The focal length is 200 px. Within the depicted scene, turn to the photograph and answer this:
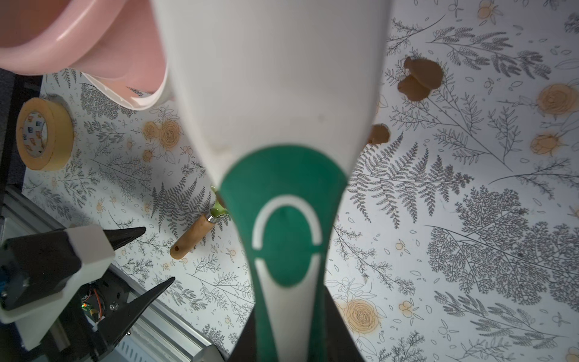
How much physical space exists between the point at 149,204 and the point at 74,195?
0.628 feet

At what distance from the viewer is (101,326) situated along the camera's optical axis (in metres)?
0.180

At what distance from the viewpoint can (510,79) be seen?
20.1 centimetres

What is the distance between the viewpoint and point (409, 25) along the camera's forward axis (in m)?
0.224

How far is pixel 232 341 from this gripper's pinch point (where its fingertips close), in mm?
279

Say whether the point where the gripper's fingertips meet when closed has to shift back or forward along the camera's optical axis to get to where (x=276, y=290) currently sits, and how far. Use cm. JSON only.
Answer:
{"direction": "back", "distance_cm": 4.5}

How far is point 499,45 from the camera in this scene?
0.202 m

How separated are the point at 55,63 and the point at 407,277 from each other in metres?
0.339

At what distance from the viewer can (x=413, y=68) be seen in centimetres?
22.1

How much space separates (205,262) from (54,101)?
44.1 cm

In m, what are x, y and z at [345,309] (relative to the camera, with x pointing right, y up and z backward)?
(0.066, -0.146, -0.251)

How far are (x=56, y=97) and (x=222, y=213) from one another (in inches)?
16.89

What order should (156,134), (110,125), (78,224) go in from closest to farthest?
(156,134), (110,125), (78,224)

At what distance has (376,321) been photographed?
0.242 meters

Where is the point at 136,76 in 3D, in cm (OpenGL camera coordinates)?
(-12.2, 7.7, -15.8)

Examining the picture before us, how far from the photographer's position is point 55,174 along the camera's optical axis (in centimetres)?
40.6

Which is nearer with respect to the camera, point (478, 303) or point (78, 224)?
point (478, 303)

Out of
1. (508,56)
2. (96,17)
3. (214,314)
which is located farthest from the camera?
(214,314)

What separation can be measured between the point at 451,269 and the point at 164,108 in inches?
17.26

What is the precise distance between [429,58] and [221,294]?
0.388 meters

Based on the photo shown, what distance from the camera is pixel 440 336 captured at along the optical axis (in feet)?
0.732

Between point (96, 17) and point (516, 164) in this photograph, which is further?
point (516, 164)

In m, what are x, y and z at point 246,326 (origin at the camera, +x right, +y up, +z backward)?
(-0.016, -0.047, -0.070)

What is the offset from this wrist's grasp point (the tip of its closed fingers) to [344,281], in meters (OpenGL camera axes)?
(0.063, -0.063, -0.156)

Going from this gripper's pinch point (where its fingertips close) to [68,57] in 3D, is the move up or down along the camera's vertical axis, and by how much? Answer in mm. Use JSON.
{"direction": "up", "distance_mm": 120}

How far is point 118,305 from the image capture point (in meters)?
0.352

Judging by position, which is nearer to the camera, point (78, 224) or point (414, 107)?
point (414, 107)
